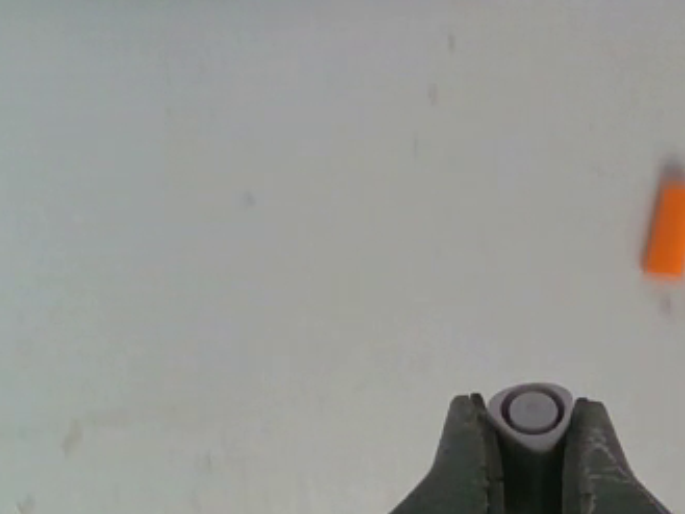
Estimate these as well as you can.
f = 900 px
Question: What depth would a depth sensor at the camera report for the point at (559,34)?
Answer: About 26.0 cm

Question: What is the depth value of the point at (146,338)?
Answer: About 24.1 cm

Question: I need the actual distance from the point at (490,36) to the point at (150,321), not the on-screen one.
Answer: About 11.9 cm

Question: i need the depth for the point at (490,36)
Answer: About 25.5 cm

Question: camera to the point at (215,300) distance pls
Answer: About 24.4 cm

